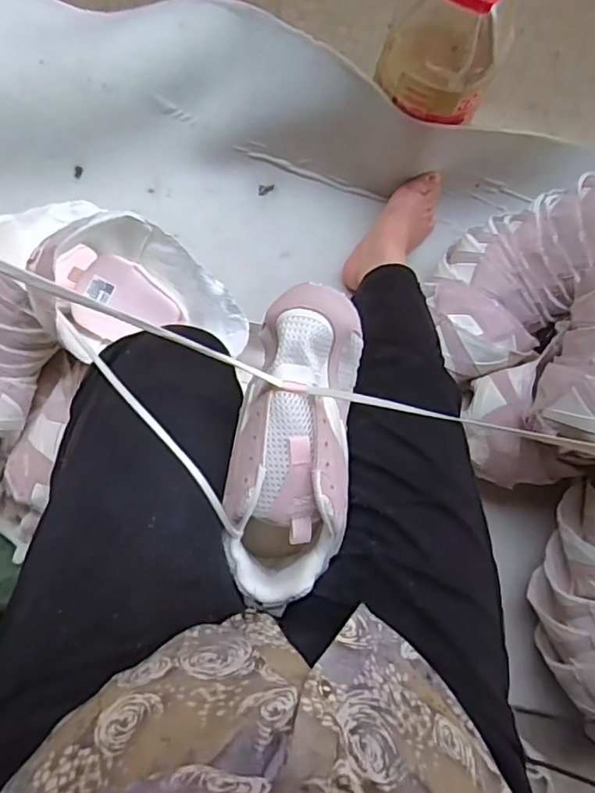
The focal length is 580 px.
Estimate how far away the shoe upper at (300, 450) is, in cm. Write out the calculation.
Opposite edges: (304, 284), (275, 616)
Physical span ≈ 25.4 cm
Apparent span = √((304 − 275)² + (616 − 284)²) = 333 px
Distance = focal length × physical span / apparent span = 580 × 25.4 / 333 = 44.2 cm
